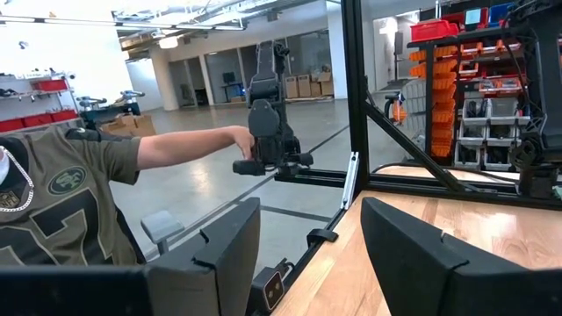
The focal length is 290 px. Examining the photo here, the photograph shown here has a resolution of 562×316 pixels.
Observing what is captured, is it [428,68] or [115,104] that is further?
[115,104]

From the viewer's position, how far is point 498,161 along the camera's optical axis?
228.9 cm

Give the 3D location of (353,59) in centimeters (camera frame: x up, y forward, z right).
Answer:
(23.3, 66.0, 16.6)

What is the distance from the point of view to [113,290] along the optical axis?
0.035 meters

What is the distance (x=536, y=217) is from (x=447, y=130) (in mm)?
2277

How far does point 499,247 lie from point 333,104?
565.7 cm

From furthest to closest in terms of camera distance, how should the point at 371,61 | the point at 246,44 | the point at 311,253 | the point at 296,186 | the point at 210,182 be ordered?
1. the point at 246,44
2. the point at 371,61
3. the point at 210,182
4. the point at 296,186
5. the point at 311,253

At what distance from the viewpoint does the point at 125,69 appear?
5445 millimetres

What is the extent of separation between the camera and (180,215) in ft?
8.836

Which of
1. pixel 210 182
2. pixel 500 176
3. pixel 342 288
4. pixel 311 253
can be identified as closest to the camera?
pixel 342 288

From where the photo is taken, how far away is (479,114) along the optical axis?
226.6 cm

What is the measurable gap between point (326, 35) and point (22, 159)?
6.007 metres

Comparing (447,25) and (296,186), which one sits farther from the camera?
(296,186)

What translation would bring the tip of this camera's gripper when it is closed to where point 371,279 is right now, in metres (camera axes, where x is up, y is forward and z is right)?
(-0.175, 0.348, 0.133)

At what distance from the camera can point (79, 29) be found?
4850 mm

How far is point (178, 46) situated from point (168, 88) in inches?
34.78

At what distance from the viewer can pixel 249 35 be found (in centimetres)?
588.2

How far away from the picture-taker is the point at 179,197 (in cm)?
311.4

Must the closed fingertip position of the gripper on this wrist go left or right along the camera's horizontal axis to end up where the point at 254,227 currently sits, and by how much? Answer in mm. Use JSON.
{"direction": "left", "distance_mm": 19}

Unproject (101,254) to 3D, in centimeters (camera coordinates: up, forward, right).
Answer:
(-18.7, 55.8, -35.7)

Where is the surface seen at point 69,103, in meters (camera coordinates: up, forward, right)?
(0.952, 4.755, -3.572)

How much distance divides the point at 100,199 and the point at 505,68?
275.6cm

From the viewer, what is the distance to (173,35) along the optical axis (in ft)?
18.564

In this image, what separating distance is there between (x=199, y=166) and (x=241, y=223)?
4.187 m

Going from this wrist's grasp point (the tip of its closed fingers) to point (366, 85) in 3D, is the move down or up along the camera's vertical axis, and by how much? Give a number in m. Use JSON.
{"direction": "up", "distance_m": 0.196}

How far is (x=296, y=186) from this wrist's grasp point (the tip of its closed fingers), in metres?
2.960

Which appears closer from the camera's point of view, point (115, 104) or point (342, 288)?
point (342, 288)
